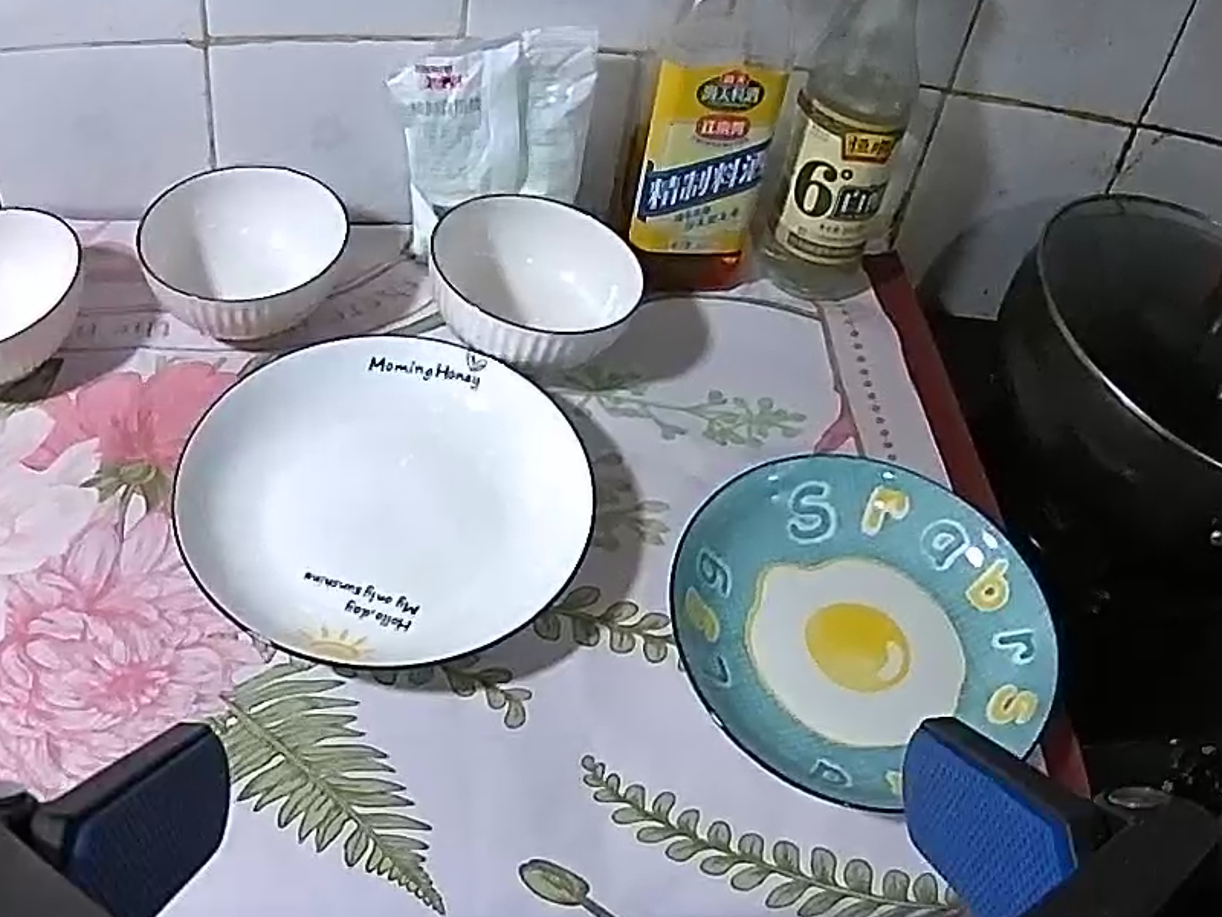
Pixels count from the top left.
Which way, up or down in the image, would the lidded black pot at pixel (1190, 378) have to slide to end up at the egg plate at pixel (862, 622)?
Down.
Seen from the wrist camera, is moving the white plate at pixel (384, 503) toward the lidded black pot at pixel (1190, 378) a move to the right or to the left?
Right.
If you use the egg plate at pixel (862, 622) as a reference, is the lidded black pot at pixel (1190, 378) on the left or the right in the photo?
Right.
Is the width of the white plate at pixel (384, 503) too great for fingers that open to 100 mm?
Yes.
